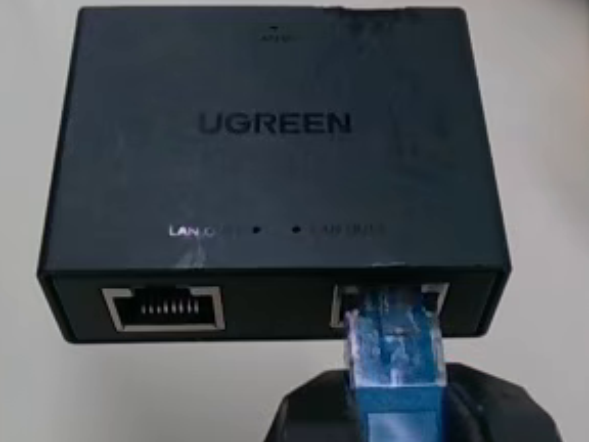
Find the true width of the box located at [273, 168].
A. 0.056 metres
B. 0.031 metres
A.
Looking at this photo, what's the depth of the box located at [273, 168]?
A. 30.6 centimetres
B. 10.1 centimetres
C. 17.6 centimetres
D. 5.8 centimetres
B.
